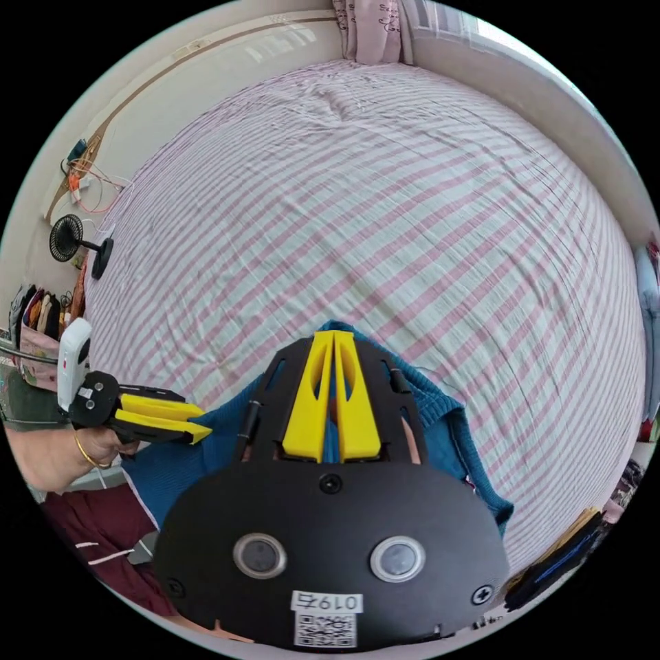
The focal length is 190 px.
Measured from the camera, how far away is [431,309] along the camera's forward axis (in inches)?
7.47

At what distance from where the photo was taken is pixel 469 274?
0.18 metres

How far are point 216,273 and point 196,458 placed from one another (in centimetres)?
27.4

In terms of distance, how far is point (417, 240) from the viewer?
20.2 centimetres

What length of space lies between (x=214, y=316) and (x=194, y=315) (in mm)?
46

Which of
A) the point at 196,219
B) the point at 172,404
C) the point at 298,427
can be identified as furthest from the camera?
the point at 196,219

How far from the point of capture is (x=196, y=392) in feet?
0.75

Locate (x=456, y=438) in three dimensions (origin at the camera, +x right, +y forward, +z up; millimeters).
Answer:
(128, 157, -105)

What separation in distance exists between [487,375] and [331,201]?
290 millimetres

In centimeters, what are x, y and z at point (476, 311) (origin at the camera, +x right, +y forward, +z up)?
(16.0, 17.8, 2.7)

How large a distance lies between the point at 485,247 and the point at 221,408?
0.39 metres

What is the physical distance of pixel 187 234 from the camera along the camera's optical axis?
277 millimetres

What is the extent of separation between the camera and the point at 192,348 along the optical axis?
24.1 centimetres

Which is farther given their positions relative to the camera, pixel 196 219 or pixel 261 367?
pixel 196 219

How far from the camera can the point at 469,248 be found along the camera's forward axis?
0.615 feet

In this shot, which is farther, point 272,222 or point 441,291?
point 272,222

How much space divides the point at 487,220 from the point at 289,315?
0.30 m

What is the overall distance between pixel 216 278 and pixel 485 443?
40.8cm

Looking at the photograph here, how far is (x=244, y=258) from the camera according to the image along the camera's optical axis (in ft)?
0.80

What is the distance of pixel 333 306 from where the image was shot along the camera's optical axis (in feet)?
0.69

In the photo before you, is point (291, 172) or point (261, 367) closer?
point (261, 367)

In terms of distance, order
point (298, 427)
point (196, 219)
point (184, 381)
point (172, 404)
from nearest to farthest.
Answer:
point (298, 427), point (172, 404), point (184, 381), point (196, 219)

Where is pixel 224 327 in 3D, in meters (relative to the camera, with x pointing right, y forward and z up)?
(-0.143, 0.235, 0.011)
